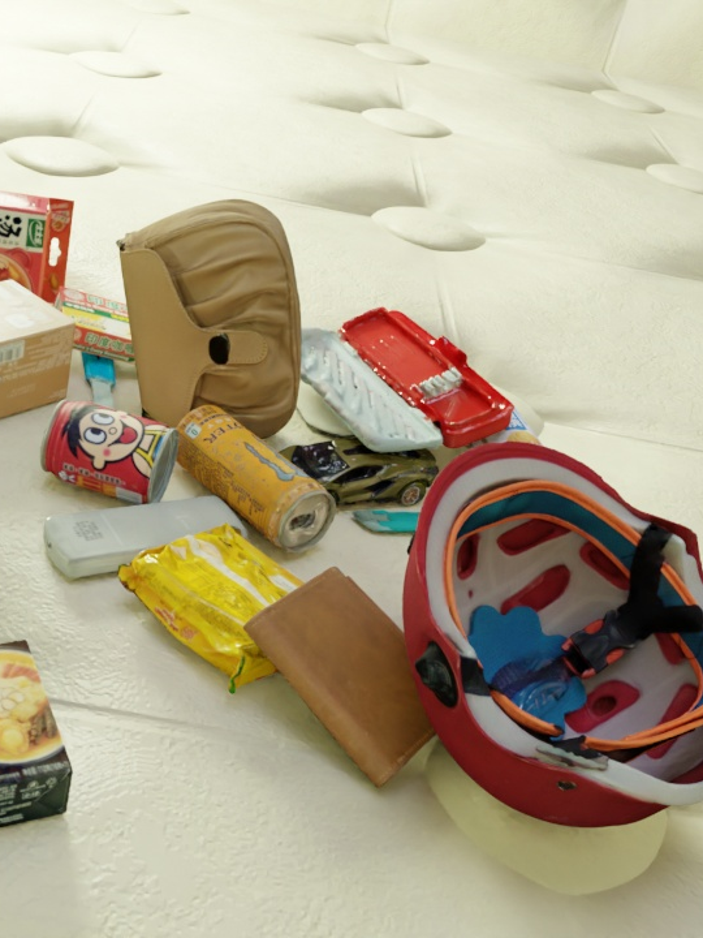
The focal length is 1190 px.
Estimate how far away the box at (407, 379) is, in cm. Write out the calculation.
Opposite edges: (302, 333), (513, 427)
True span: about 20.9 cm
Span in the image = sqrt((513 - 302)^2 + (427 - 333)^2) = 231 px
Distance = focal length * true span / span in the image = 1190 * 20.9 / 231 = 107.7 cm
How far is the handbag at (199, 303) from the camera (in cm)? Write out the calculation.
Opposite edges: (258, 203), (258, 437)
True span: about 19.7 cm
Span in the image = 437 - 203 = 234 px
Distance = focal length * true span / span in the image = 1190 * 19.7 / 234 = 100.2 cm
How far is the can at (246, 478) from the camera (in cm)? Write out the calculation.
Opposite edges: (178, 423), (324, 535)
True span: about 14.6 cm
Span in the image = sqrt((324 - 178)^2 + (535 - 423)^2) = 184 px
Distance = focal length * true span / span in the image = 1190 * 14.6 / 184 = 94.4 cm
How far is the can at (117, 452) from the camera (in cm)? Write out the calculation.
Opposite edges: (47, 432), (172, 471)
True span: about 10.2 cm
Span in the image = sqrt((172 - 47)^2 + (471 - 432)^2) = 131 px
Distance = focal length * true span / span in the image = 1190 * 10.2 / 131 = 92.7 cm
